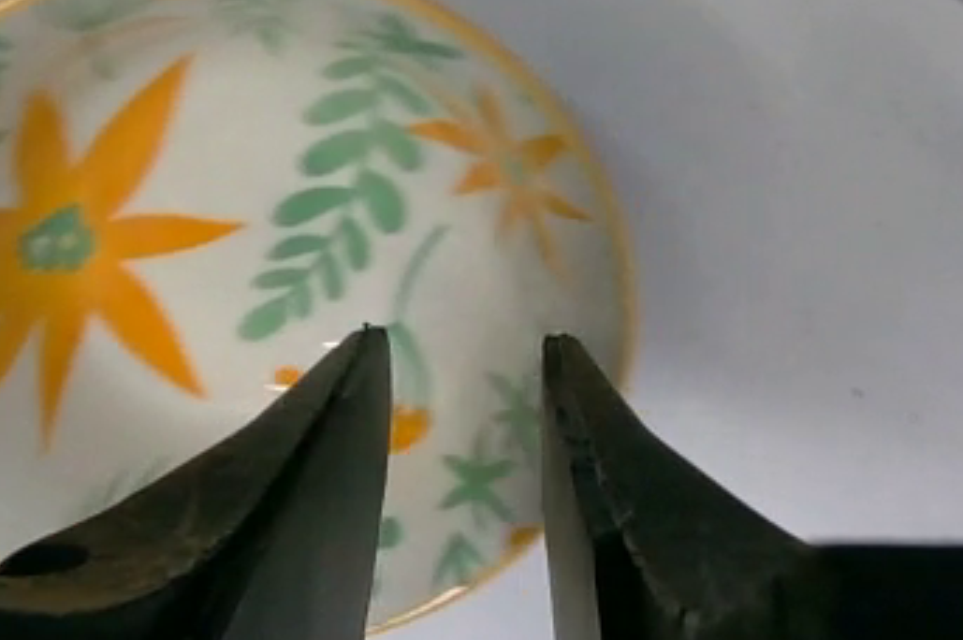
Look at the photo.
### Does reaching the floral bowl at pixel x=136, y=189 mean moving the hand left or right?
left

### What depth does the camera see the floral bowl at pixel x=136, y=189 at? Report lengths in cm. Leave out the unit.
20.1

